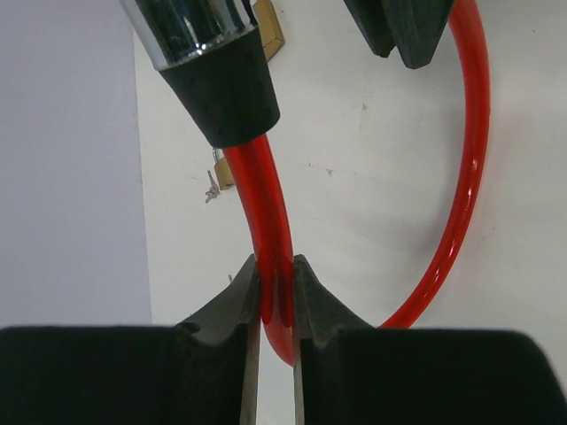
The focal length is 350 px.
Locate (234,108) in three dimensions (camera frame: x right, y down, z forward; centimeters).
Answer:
(-1.2, -2.6, 8.3)

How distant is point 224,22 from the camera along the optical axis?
7.3 centimetres

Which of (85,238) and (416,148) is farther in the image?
(85,238)

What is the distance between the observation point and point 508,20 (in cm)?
18.8

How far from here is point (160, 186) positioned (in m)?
0.565

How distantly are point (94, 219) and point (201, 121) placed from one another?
0.577m

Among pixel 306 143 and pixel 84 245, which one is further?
pixel 84 245

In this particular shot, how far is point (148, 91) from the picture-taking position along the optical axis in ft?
1.771

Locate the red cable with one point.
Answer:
(465, 159)

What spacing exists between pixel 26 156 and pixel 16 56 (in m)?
0.134

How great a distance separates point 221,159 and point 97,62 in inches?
12.17

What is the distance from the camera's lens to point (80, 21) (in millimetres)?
500

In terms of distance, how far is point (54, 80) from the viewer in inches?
19.50

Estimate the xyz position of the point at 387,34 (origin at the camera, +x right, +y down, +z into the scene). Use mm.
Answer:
(42, -76, 142)

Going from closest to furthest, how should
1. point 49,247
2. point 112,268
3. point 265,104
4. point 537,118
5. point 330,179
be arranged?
point 265,104 < point 537,118 < point 330,179 < point 49,247 < point 112,268

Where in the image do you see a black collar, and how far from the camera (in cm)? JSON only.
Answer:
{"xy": [229, 93], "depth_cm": 8.1}

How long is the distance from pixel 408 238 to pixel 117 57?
537mm

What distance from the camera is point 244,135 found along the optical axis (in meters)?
0.088

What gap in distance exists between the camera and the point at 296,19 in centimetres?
29.7
